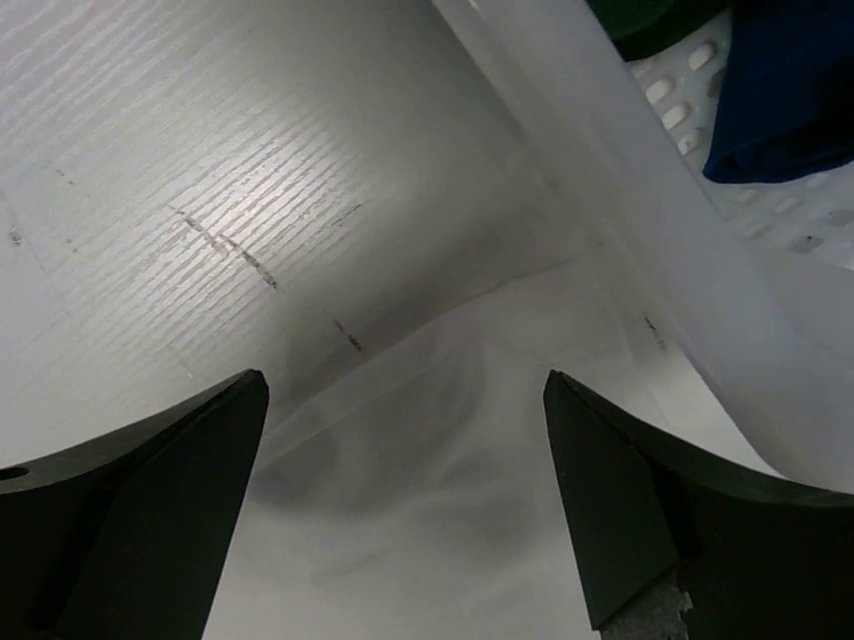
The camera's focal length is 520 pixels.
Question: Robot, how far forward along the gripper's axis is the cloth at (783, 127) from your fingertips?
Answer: 4.8 centimetres

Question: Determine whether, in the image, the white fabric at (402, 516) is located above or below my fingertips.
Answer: below

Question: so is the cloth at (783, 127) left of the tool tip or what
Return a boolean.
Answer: false

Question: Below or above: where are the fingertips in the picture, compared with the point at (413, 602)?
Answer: above

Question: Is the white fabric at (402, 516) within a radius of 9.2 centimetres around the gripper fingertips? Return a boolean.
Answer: true

